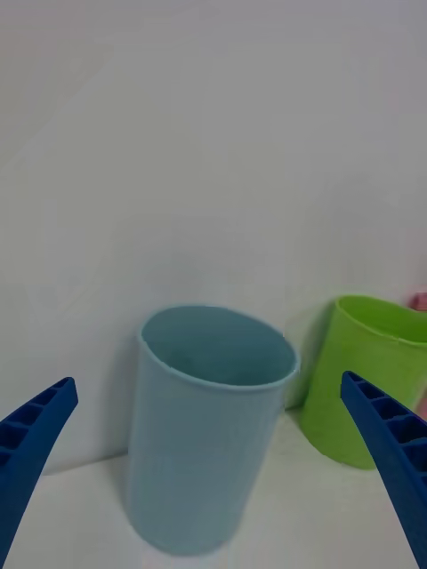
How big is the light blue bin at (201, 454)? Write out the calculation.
True span ≈ 26.9 cm
Edges: (145, 539), (235, 311)
Apparent span = √((235 − 145)² + (539 − 311)²) = 245 px
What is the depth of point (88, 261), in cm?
36.5
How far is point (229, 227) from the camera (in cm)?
42.9
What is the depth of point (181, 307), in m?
0.418
